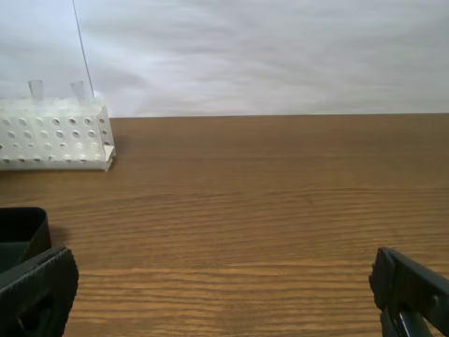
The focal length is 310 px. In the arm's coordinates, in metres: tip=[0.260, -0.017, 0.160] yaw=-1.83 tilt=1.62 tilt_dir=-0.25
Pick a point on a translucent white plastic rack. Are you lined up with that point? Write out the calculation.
Translucent white plastic rack: pixel (36, 132)
Where the gripper would land if lowered straight down: below the image
Error right in the image ≈ -0.282 m
Error up in the image ≈ 0.298 m
Image right, in the arm's axes = (cos(yaw), sin(yaw)) = (cos(-1.83), sin(-1.83)) = (-0.256, -0.967)
Image up, in the arm's axes = (-sin(yaw), cos(yaw)) = (0.967, -0.256)
Move = error right × image right + error up × image up = -0.282 × (-0.256, -0.967) + 0.298 × (0.967, -0.256) = (0.360, 0.196) m
Goal = tip + move = (0.260, -0.017) + (0.360, 0.196) = (0.620, 0.179) m
Distance to move = √(0.360² + 0.196²) = 0.410 m
Lined up (within 0.02 m)? 0.410 ≥ 0.02, so no
